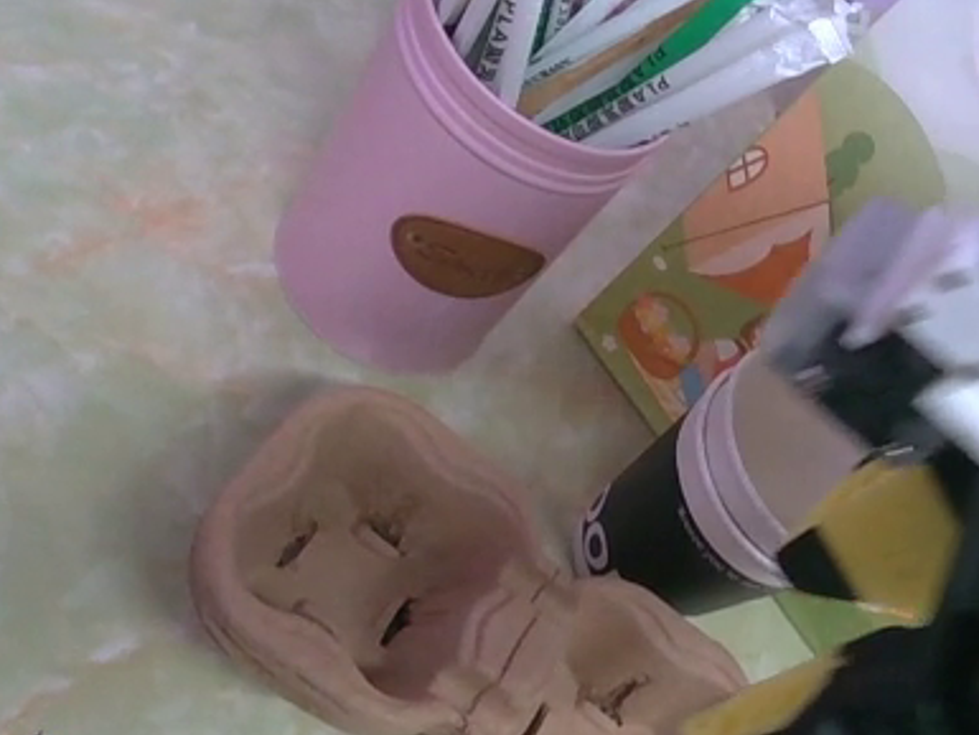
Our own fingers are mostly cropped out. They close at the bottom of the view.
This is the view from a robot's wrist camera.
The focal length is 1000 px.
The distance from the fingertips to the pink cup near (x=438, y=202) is 272 millimeters.
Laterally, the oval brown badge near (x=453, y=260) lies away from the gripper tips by 37 millimeters to the left.
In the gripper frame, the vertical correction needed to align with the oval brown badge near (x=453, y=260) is 55 millimeters down.
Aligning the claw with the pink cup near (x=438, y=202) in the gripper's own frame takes 40 millimeters to the left and 30 millimeters down.
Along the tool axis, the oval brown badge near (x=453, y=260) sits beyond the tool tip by 277 millimeters.
